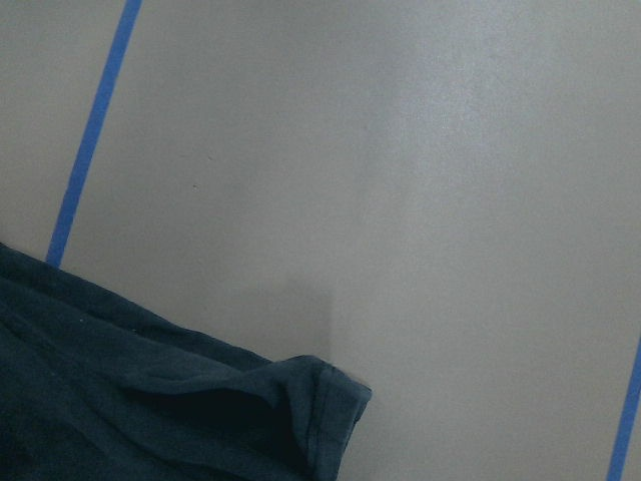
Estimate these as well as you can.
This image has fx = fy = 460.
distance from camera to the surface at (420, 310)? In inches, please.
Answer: 12.2 inches
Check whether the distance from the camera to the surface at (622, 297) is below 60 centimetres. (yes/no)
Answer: yes
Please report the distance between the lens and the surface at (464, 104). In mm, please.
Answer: 320 millimetres
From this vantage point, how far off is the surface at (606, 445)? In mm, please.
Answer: 314 millimetres
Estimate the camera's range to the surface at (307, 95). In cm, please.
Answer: 31.3 centimetres
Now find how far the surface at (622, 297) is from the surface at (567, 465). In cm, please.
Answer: 12.1 centimetres
